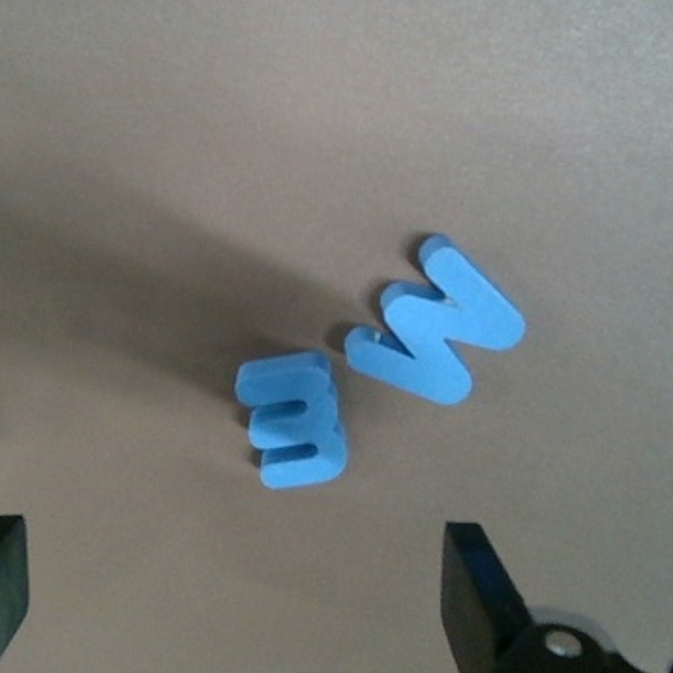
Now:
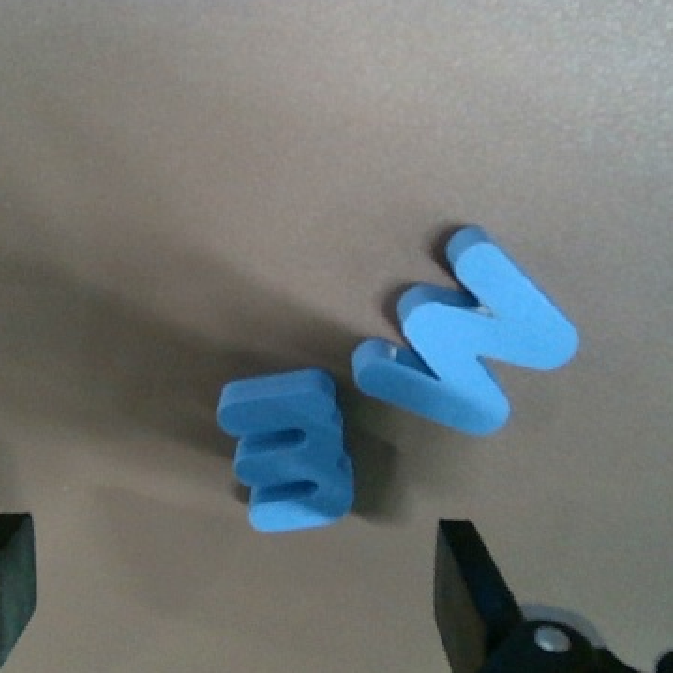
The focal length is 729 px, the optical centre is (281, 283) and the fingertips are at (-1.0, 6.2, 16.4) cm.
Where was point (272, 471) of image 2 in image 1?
[280, 436]
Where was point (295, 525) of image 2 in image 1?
[298, 482]
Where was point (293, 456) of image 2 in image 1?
[297, 423]
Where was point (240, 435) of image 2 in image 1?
[254, 406]
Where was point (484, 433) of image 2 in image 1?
[452, 403]
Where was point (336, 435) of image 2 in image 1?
[332, 406]
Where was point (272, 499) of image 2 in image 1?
[280, 460]
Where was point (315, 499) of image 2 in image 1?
[315, 460]
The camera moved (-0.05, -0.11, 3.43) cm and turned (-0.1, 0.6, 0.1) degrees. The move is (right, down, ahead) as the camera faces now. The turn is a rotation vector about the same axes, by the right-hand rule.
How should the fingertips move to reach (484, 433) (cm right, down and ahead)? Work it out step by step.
Match in image 1: (452, 403)
Lens distortion: small
With the camera's turn undone = (452, 403) rotated by (0.1, -0.6, -0.1) degrees = (444, 401)
Parallax in x = 444 - 484 = -40 px
Pixels from centre = 444 - 281 = 163 px
Depth = (focal length × move right - pixels from centre × move ahead) / parallax = (729 × (-0.05) - 163 × 3.43) / (-40) = (-36.45 - 559.09) / (-40) = -595.54 / (-40) = 14.9 cm
Right of the camera = (x - centre x) × depth / focal length = (484 - 281) × 14.9 / 729 = 4.1 cm
Down from the camera = (y - centre y) × depth / focal length = (433 - 283) × 14.9 / 729 = 3.1 cm
From the fingertips = (right, down, depth) - fingertips = (4.1, 3.1, 14.9) - (-1.0, 6.2, 16.4) = (5.1, -3.1, -1.5) cm
Between the fingers? no
